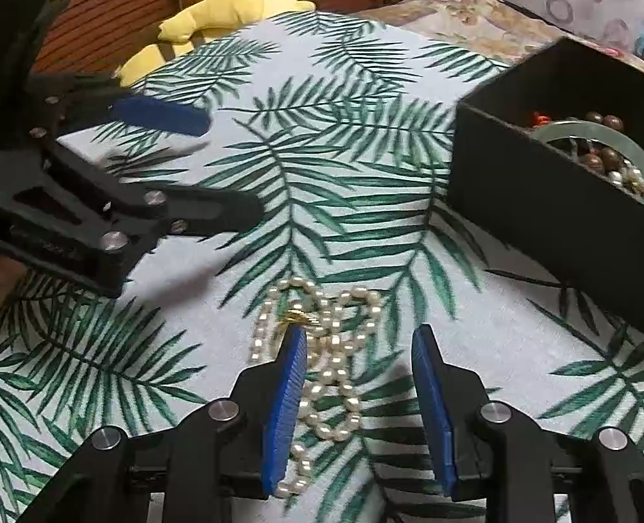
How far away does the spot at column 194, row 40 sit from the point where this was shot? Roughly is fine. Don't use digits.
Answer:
five hundred eighty-six millimetres
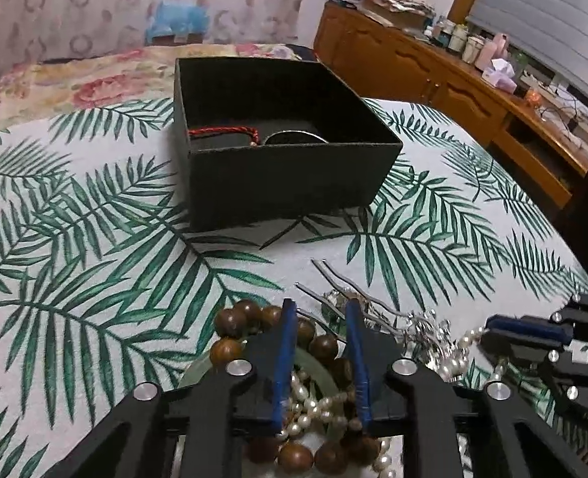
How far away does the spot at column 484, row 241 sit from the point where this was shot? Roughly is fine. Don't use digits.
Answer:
two hundred twenty-seven millimetres
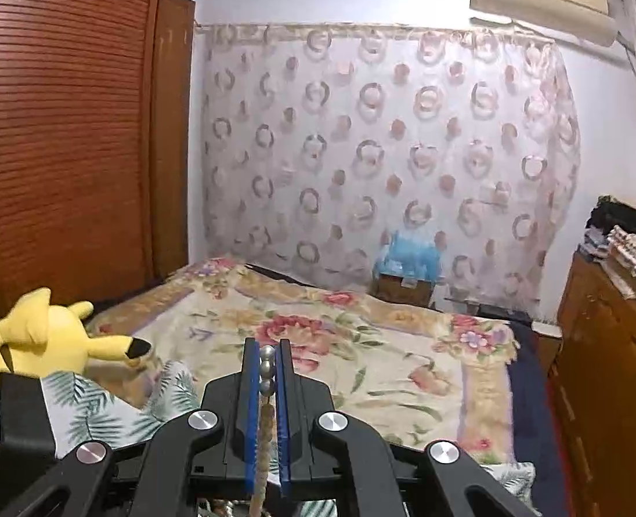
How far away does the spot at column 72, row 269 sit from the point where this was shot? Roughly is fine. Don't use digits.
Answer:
nine hundred ninety-five millimetres
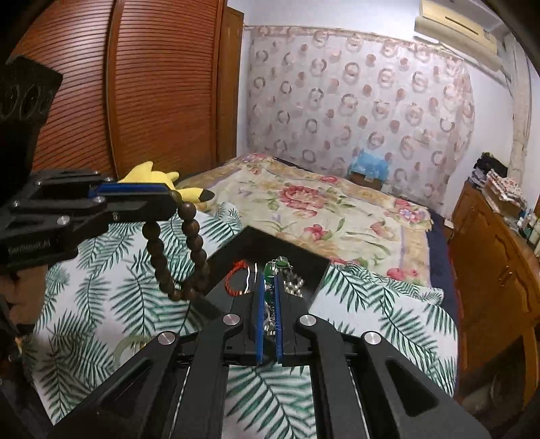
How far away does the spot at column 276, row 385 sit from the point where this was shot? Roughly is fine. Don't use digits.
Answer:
one hundred seventy-three millimetres
